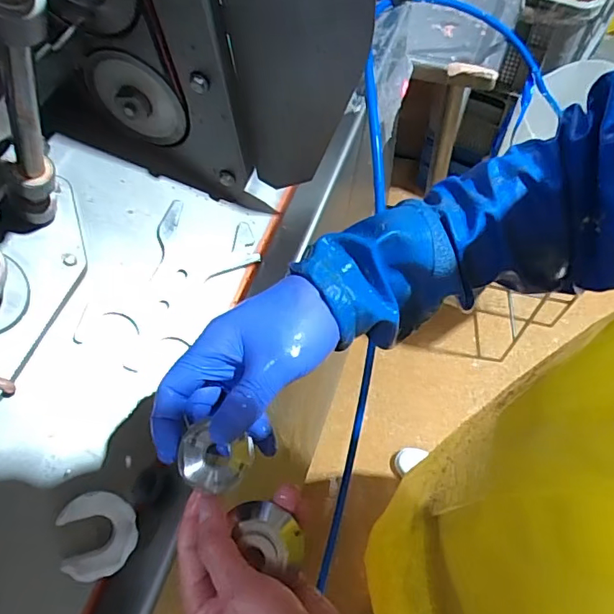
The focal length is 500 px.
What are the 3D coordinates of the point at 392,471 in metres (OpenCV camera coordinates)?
(0.235, 0.454, 1.362)

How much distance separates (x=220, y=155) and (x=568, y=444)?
1.374 feet

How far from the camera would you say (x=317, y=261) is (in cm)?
33.4

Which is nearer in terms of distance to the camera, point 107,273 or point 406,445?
point 107,273

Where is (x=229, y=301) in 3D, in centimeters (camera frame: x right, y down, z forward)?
(-8.6, -0.6, 54.9)

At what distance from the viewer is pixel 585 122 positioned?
0.349 meters

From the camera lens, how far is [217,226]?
564mm

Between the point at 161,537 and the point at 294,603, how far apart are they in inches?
7.10

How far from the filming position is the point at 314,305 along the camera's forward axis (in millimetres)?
326

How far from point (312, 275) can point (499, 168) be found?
16.3cm

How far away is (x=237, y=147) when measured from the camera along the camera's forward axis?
50.9cm

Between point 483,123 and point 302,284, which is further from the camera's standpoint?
point 483,123

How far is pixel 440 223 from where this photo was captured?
0.351m

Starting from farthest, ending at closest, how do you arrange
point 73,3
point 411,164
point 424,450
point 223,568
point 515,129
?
point 411,164 → point 424,450 → point 515,129 → point 73,3 → point 223,568

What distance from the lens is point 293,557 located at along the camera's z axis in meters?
0.353

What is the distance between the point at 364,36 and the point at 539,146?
0.561 ft

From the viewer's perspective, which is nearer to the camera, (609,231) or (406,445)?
(609,231)

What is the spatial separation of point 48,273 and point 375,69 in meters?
0.498

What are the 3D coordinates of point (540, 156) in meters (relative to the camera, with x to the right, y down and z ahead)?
(0.174, -0.112, 0.368)

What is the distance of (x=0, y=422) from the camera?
0.422 meters

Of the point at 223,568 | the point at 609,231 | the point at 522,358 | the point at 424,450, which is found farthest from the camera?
the point at 522,358

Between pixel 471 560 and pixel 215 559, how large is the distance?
17.9 cm

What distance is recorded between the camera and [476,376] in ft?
4.847
